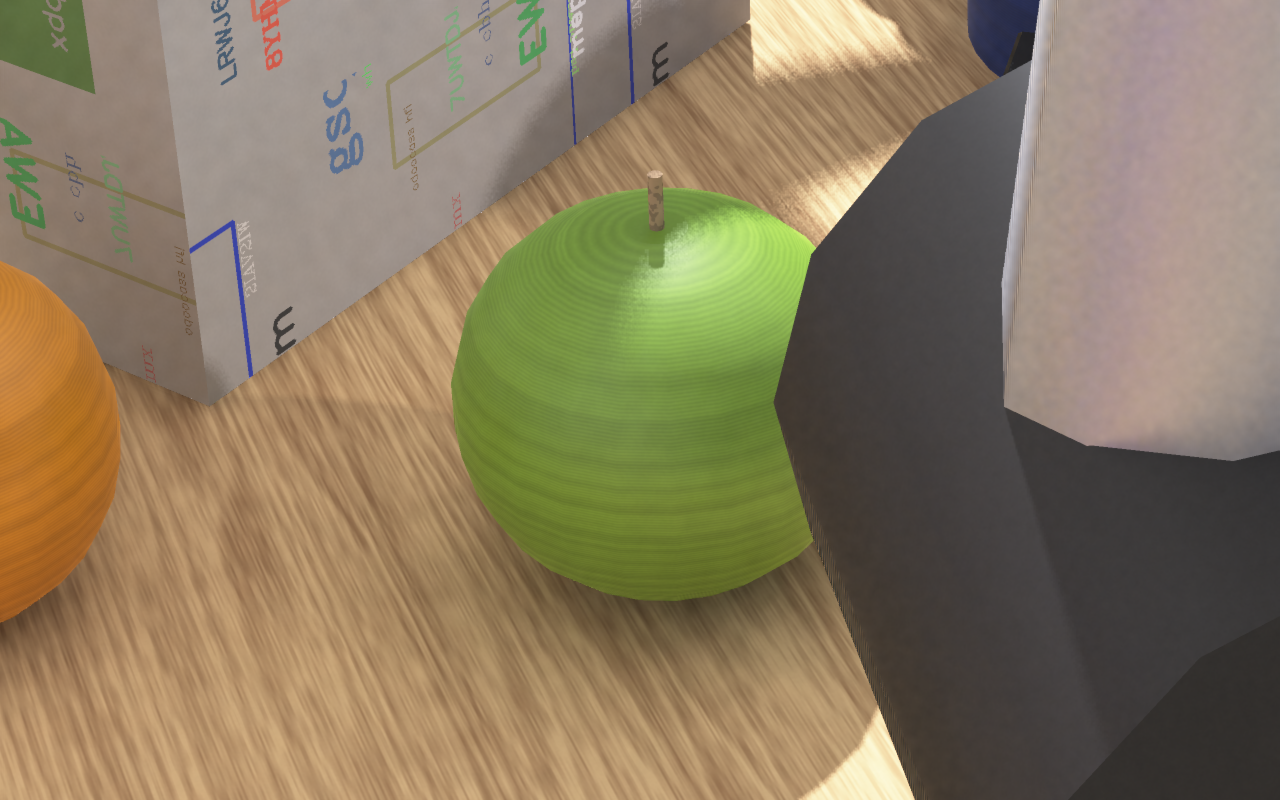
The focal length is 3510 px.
<question>I want to know how far the point at (194,81) is from the camera. Tell me briefly.</question>
<answer>Approximately 0.622 meters.</answer>
<question>which one closer to camera, the point at (492,260) or the point at (847,653)? Tell me briefly.</question>
<answer>The point at (847,653), it seems.</answer>
<question>Please determine whether the point at (854,682) is closer to the camera than the point at (1083,316). Return a boolean.</question>
<answer>False</answer>
<question>The point at (385,550) is how far from the camera? Tell me briefly.</question>
<answer>It's roughly 0.618 meters from the lens.</answer>
<question>The point at (95,334) is how far from the camera? Tell me briefly.</question>
<answer>The depth is 0.667 meters.</answer>
